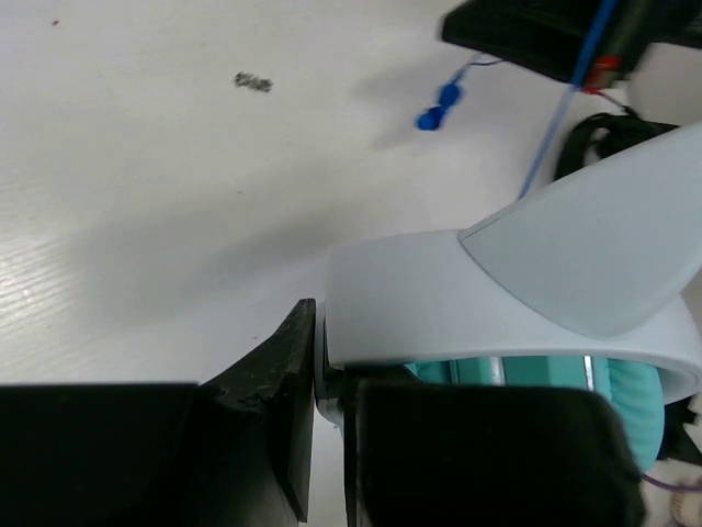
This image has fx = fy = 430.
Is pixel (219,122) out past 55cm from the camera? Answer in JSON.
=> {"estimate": false}
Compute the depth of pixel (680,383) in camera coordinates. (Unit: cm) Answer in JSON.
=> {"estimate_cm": 11.0}
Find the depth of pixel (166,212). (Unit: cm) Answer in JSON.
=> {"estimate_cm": 29.7}
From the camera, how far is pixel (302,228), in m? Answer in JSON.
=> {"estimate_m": 0.351}
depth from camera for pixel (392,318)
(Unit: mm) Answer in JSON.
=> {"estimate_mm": 92}
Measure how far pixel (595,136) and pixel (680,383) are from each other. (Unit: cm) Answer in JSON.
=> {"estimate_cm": 50.2}
